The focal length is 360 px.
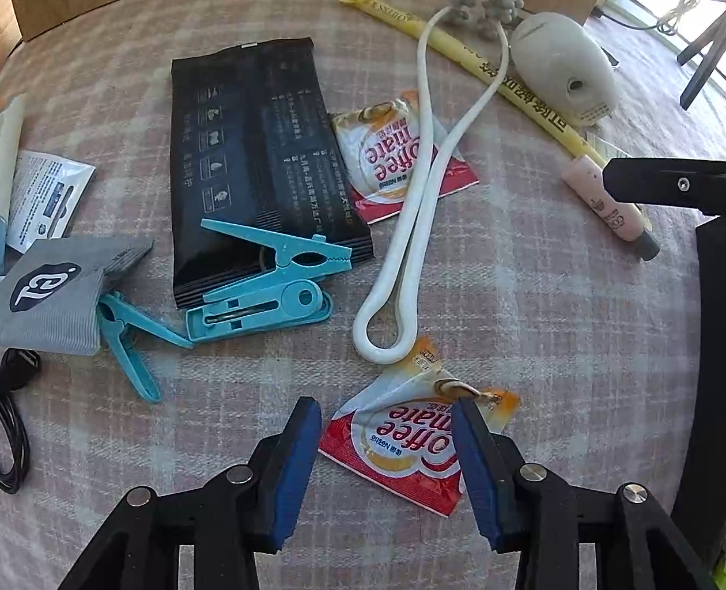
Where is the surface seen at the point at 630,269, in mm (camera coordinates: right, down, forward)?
(150, -16, 158)

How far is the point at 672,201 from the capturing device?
9.1 cm

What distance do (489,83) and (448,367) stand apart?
0.519 feet

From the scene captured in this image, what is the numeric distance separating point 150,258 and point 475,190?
0.484 feet

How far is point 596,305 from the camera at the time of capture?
0.494 feet

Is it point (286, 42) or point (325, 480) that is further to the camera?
point (286, 42)

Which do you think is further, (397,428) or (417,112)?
(417,112)

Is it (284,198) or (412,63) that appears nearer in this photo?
(284,198)

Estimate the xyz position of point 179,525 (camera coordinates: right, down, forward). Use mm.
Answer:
(-44, 52, 61)

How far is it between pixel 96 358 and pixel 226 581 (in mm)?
119

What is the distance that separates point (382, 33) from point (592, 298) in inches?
7.62

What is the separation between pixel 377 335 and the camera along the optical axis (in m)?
0.14

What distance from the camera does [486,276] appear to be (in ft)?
0.47

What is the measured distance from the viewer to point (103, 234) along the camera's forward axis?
0.13m

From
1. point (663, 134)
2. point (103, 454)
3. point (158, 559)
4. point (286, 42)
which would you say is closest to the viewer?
point (158, 559)

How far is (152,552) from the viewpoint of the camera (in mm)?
50

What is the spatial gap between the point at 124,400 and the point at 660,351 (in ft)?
0.90

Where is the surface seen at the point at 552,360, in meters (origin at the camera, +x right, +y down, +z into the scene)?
(0.085, 0.029, 0.142)

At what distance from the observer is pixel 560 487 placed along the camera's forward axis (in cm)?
6.3

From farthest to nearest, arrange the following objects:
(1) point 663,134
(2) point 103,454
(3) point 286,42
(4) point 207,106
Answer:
(1) point 663,134 → (3) point 286,42 → (4) point 207,106 → (2) point 103,454

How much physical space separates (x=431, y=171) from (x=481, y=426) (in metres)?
0.10

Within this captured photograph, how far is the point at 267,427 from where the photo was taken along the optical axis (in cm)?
12.4

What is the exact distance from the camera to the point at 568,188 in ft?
0.54
